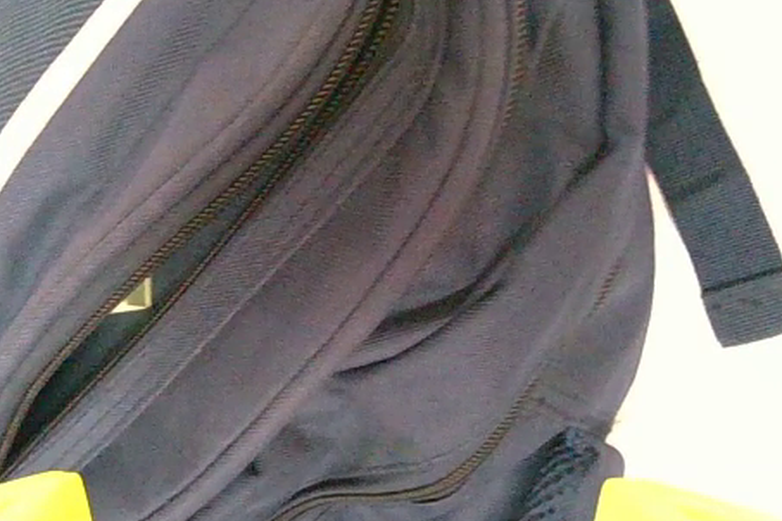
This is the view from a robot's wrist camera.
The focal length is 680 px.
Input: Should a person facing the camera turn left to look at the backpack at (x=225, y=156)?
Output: no
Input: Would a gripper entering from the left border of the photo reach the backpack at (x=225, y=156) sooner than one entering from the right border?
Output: yes
